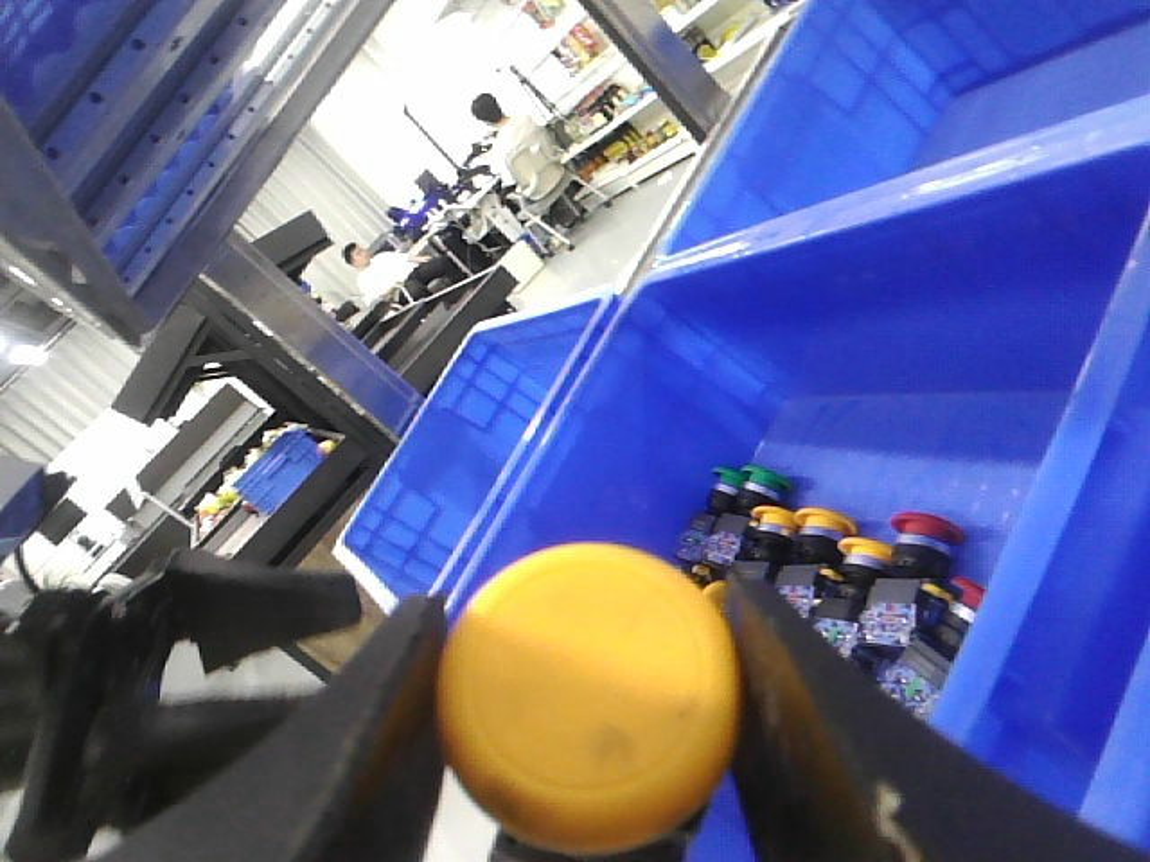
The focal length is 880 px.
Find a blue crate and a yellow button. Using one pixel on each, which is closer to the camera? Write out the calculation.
Blue crate: at (457, 457), depth: about 107.2 cm
Yellow button: at (588, 672), depth: about 10.7 cm
Depths: 10.7 < 107.2
Answer: yellow button
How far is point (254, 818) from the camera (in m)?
0.068
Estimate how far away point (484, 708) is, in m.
0.104
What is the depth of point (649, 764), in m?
0.101
